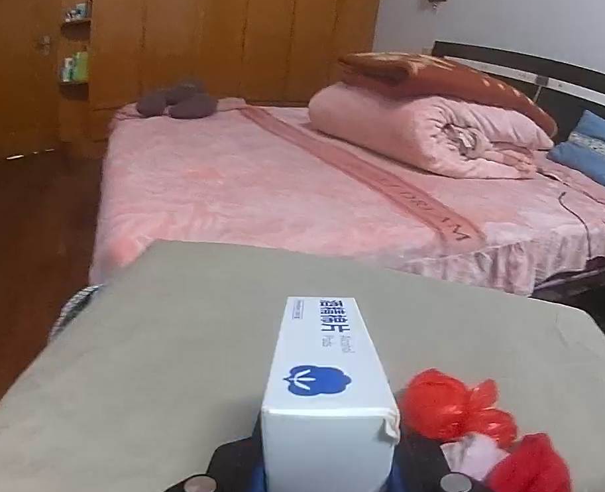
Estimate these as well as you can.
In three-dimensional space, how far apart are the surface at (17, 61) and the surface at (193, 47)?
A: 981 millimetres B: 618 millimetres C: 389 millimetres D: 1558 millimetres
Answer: D: 1558 millimetres
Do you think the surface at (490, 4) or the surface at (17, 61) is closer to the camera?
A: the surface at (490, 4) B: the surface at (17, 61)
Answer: A: the surface at (490, 4)
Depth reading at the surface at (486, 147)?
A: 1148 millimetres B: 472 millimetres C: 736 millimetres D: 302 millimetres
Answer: A: 1148 millimetres
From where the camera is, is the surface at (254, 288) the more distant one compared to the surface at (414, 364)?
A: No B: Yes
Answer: B: Yes
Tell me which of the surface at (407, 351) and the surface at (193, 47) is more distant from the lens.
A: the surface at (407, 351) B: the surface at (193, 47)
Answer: B: the surface at (193, 47)
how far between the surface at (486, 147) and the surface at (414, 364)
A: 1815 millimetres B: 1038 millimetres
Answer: B: 1038 millimetres
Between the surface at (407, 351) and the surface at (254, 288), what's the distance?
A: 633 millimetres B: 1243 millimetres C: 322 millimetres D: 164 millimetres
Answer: D: 164 millimetres
